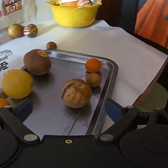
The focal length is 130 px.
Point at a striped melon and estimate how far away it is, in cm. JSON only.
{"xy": [76, 93], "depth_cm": 18.8}
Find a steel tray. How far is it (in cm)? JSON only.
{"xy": [67, 64], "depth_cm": 30.9}
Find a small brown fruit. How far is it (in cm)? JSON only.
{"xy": [93, 80], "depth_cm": 23.2}
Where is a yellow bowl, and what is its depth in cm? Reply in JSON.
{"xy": [74, 14], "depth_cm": 41.3}
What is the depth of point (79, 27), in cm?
46.8
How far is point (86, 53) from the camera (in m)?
0.349
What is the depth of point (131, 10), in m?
0.603
